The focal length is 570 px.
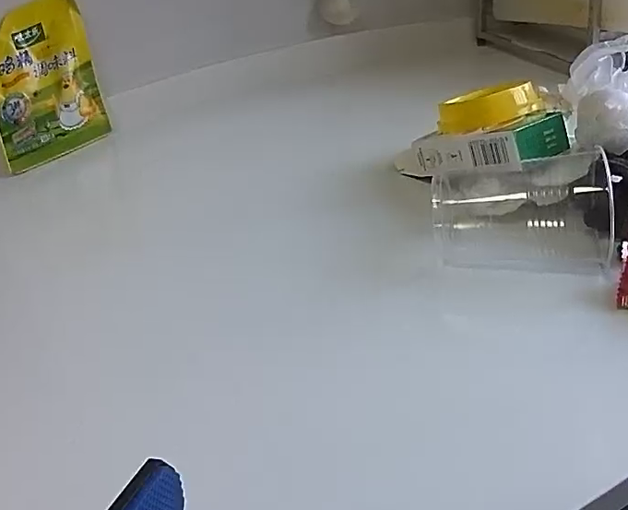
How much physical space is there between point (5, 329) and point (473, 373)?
0.292 metres

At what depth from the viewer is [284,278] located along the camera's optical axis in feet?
1.084

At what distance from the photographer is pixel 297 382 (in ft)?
0.856

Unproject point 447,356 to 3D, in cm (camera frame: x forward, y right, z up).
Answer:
(25.9, 6.3, -4.8)

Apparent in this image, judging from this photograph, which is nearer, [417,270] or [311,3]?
[417,270]

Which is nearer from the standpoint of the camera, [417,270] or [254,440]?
[254,440]

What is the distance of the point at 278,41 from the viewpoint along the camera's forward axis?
0.647 metres

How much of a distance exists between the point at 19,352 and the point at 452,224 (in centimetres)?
28.3

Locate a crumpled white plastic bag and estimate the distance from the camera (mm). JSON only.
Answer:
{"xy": [623, 95], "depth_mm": 296}

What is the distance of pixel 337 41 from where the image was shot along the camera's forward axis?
0.664 m

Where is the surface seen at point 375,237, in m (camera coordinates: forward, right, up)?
(0.352, 0.038, 0.011)

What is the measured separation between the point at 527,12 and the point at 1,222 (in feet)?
2.037

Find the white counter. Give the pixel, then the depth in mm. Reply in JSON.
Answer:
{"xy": [225, 336], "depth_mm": 295}

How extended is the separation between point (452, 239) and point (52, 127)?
0.455 m

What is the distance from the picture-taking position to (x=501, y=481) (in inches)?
7.80

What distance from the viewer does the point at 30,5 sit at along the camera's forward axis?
51.9cm

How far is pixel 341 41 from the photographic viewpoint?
2.181ft

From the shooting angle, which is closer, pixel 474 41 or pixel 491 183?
pixel 491 183

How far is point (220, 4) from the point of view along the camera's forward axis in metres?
0.601

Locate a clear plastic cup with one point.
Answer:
(522, 226)

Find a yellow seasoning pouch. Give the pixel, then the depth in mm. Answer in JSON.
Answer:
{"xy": [47, 81], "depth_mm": 552}

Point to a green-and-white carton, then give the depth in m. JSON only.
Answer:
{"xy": [493, 147], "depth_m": 0.332}
